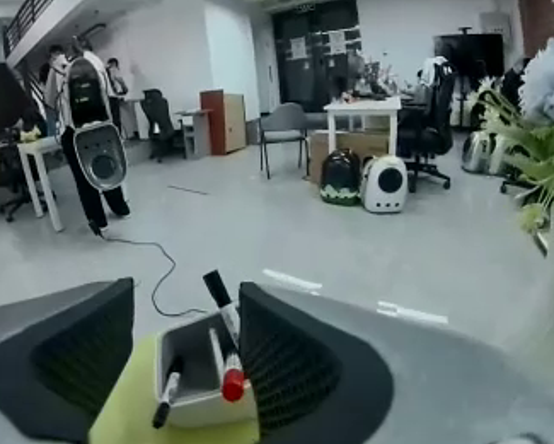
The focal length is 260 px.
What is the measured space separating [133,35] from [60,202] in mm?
3343

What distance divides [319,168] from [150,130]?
2.55 m

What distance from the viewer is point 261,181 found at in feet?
8.79

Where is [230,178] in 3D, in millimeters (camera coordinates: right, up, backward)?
(-493, 472, -2813)

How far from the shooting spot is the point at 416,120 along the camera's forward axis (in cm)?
222.8

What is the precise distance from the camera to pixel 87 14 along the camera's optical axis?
2643mm

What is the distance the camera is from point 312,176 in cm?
253.3

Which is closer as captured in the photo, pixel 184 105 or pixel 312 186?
pixel 312 186

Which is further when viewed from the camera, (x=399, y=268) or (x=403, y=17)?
(x=403, y=17)

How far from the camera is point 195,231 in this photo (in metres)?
1.80

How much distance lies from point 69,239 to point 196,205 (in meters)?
1.10

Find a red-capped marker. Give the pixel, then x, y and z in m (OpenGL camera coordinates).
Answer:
[230,376], at (-0.026, -0.109, -0.176)

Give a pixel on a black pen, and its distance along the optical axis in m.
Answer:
(217, 292), 0.266 m

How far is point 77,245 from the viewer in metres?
1.51

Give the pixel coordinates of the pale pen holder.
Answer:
(191, 395)

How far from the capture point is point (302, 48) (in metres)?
4.33

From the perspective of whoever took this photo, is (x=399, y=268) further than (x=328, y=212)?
No

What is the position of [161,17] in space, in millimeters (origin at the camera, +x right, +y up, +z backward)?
(-1643, 3213, -2967)

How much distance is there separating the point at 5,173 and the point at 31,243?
3.444 ft

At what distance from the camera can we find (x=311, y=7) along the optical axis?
153.99 inches
